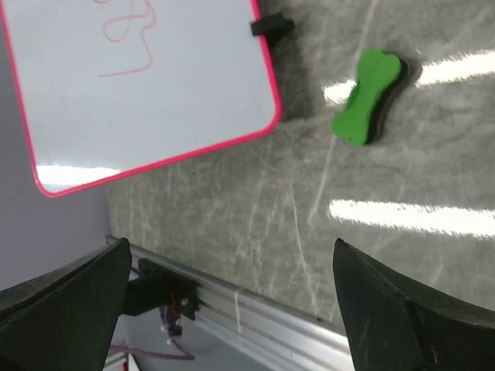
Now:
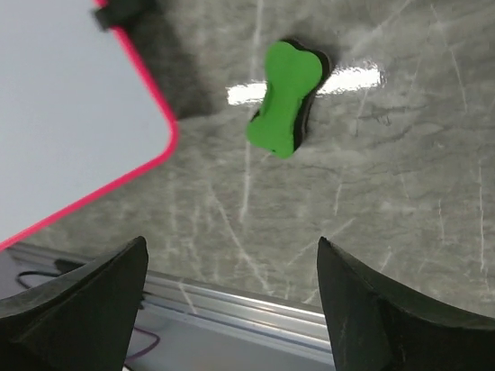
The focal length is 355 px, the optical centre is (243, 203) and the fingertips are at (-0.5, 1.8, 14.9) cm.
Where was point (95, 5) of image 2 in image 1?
[253, 19]
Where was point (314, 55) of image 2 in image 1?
[396, 56]
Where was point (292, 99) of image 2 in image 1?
[373, 92]
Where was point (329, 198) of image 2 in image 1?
[391, 199]
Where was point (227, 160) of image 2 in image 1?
[311, 159]
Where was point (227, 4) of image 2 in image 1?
[341, 30]
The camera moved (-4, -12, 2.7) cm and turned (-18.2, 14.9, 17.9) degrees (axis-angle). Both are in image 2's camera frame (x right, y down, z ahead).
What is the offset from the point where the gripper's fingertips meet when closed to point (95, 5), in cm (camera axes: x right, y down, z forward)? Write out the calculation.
Same point in image 1: (253, 19)
Lens distortion: small
Without the rotation = (253, 19) rotated by (18.2, -14.9, -17.9) degrees = (50, -150)
Shift in y = -150 - 5 = -155 px
Pixels from centre = -150 - 203 = -353 px
Depth = (focal length * move down - pixels from centre * move ahead) / shift = (355 * (-12) - (-353) * 2.7) / (-155) = (-4260 - (-953.1)) / (-155) = -3306.9 / (-155) = 21.3 cm
Right of the camera: about -9.0 cm
Down from the camera: about -12.0 cm
Offset = (right, down, depth) - fingertips = (-9.0, -12.0, 21.3) - (-0.5, 1.8, 14.9) = (-8.5, -13.8, 6.4) cm
If I closed now, would that point be between the fingertips? no
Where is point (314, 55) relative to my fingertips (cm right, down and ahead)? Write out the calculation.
Same point in image 1: (396, 56)
Lens distortion: small
Without the rotation = (396, 56) rotated by (18.2, -14.9, -17.9) degrees = (240, -120)
Shift in y = -120 - 55 = -175 px
Pixels from centre = -120 - 203 = -323 px
Depth = (focal length * move down - pixels from centre * move ahead) / shift = (355 * (-12) - (-323) * 2.7) / (-175) = (-4260 - (-872.1)) / (-175) = -3387.9 / (-175) = 19.4 cm
Right of the camera = (x - centre x) * depth / focal length = (314 - 243) * 19.4 / 355 = 3.9 cm
Down from the camera = (y - centre y) * depth / focal length = (55 - 203) * 19.4 / 355 = -8.1 cm
Offset = (right, down, depth) - fingertips = (3.9, -8.1, 19.4) - (-0.5, 1.8, 14.9) = (4.4, -9.9, 4.5) cm
If I closed now, would that point be between the fingertips? no
